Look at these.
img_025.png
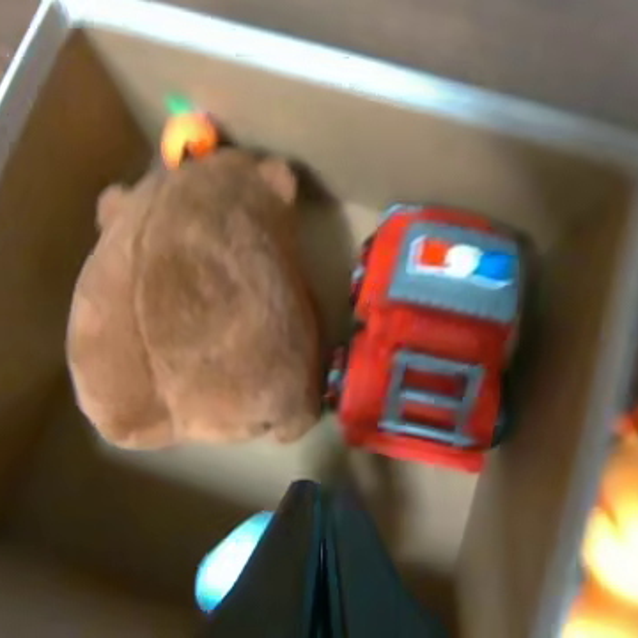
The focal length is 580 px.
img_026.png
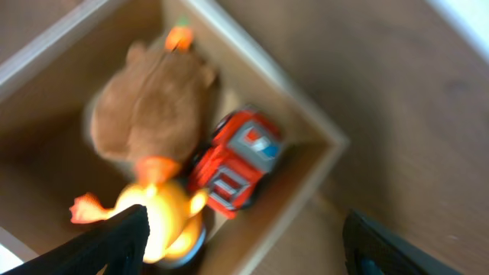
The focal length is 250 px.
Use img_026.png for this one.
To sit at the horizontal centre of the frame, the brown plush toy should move right.
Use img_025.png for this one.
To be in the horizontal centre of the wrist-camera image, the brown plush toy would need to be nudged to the right.
